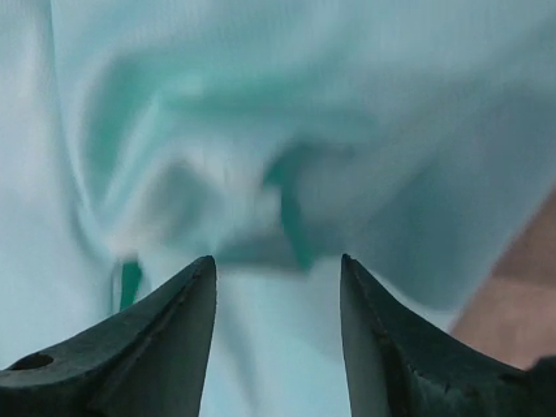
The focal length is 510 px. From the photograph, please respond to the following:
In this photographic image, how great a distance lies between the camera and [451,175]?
0.444 feet

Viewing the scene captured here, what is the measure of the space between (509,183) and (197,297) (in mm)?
85

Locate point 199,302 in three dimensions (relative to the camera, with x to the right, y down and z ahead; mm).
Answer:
(-19, 23, 127)

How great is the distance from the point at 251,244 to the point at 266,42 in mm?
62

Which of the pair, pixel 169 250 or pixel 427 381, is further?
pixel 169 250

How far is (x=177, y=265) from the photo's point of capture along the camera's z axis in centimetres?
17.7

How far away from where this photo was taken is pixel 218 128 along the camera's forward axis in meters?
0.143

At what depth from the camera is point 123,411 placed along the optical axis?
7.3cm

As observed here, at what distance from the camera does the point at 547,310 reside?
0.492 feet

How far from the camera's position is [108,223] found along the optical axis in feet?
0.569

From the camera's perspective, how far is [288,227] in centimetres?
15.5

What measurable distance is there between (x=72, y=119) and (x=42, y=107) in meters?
0.011

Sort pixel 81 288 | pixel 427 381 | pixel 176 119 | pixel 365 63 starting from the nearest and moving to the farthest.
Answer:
pixel 427 381
pixel 365 63
pixel 176 119
pixel 81 288

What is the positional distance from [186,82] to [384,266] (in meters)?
0.079

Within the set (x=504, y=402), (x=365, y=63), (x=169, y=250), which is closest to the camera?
(x=504, y=402)

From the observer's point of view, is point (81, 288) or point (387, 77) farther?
point (81, 288)

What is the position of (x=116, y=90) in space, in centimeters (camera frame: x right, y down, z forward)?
(-4.7, -3.4, 14.9)

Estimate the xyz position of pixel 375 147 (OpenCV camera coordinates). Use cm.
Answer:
(2.6, -1.6, 13.6)

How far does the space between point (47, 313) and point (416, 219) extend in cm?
15.7

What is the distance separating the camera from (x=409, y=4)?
0.118 metres

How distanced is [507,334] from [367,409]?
88 mm

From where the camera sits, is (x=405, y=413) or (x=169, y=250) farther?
(x=169, y=250)

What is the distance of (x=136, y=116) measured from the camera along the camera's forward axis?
153 mm
